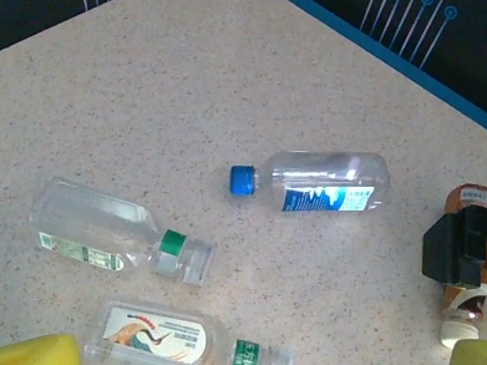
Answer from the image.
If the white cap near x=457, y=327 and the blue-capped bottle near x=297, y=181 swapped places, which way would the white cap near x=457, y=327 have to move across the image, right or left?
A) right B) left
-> B) left
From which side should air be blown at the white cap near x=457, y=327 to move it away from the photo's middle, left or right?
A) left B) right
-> A) left
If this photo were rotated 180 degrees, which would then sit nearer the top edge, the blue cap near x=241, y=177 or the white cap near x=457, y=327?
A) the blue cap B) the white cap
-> B) the white cap
